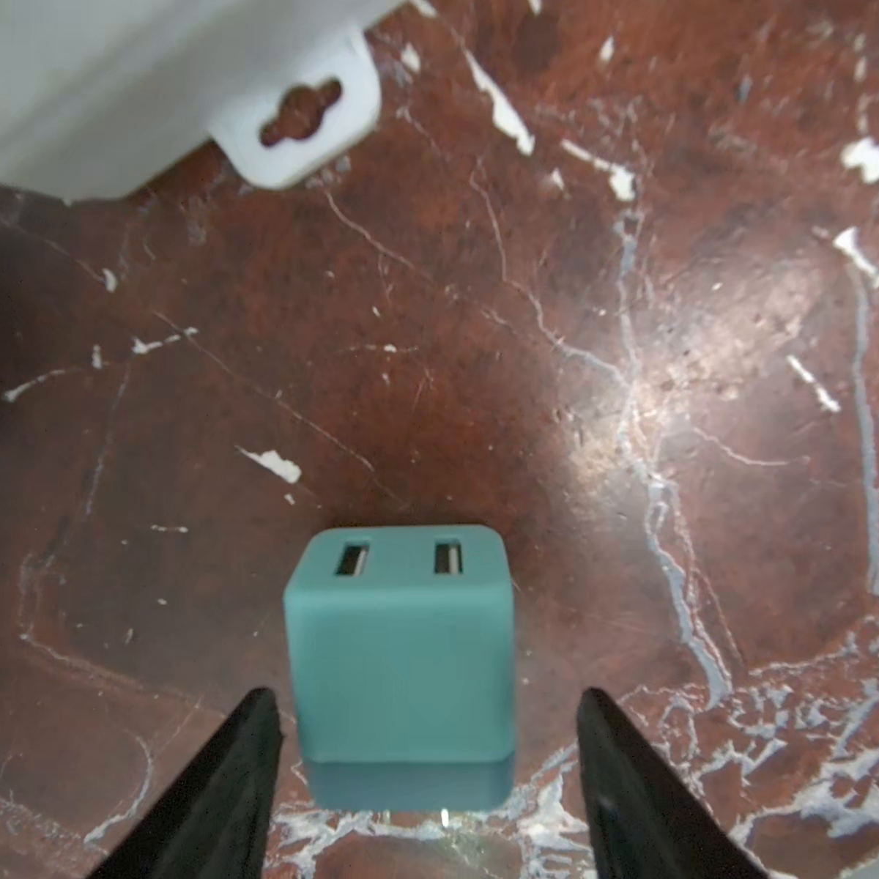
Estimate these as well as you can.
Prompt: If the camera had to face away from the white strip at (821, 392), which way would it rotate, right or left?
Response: left

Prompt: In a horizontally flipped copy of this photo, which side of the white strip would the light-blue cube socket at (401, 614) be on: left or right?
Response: right

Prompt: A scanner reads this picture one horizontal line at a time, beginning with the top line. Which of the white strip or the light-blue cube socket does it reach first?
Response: the white strip

